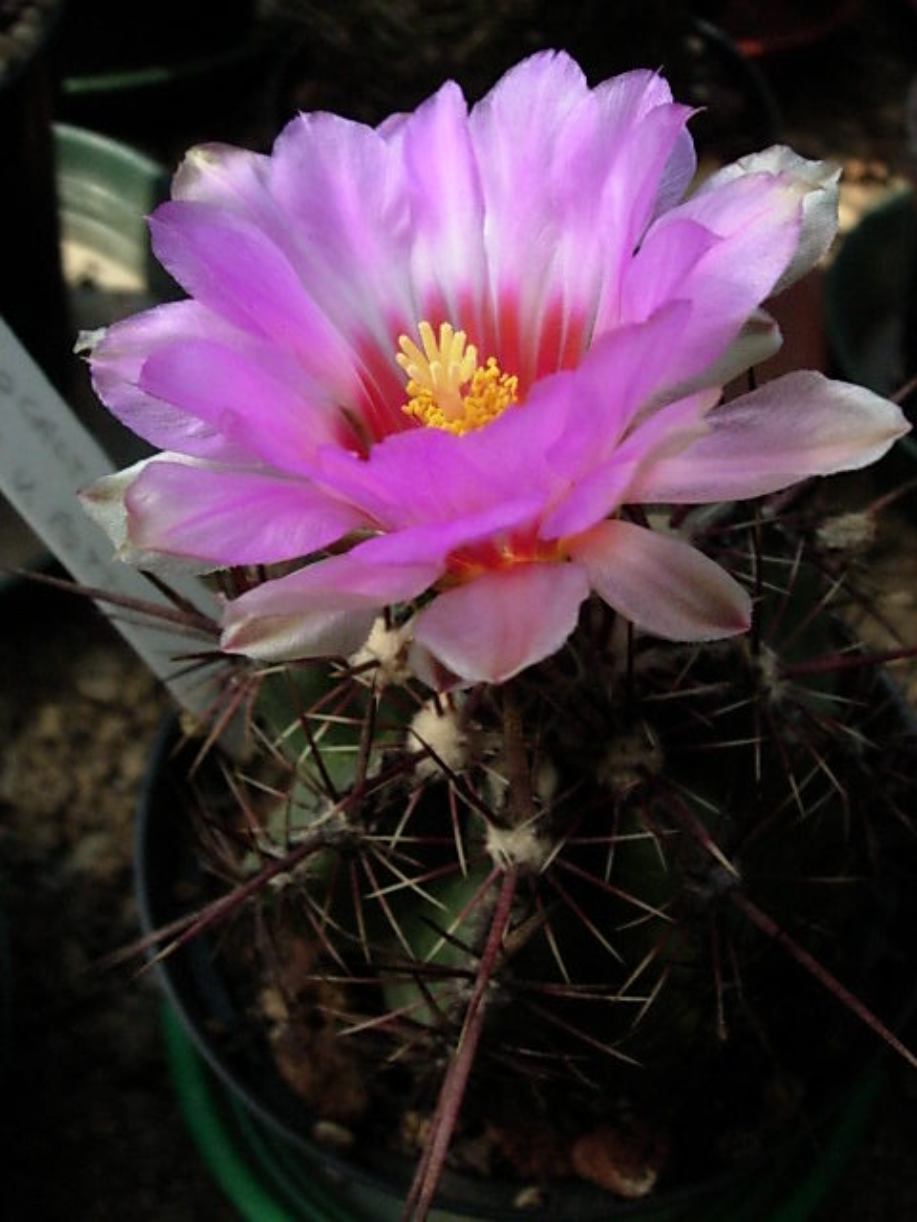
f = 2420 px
- Check if the flower petal at (776, 442) is closer to camera than the point at (812, 688).
= Yes
- Camera distance of the pale pink petal at (516, 182) (m)?
= 0.225
- What distance is the flower center from the camera at (m)?
= 0.230
- Determine whether the point at (444, 747) is positioned at a distance of less than 0.1 m from the camera.
= No
- Range to the point at (434, 892) (m)?
= 0.265
- Taking depth into account, what's the distance between the pale pink petal at (516, 182) and the flower petal at (776, 442) (m)?
= 0.036
- Looking at this photo, what's the depth of the point at (339, 938) (m)?
= 0.273
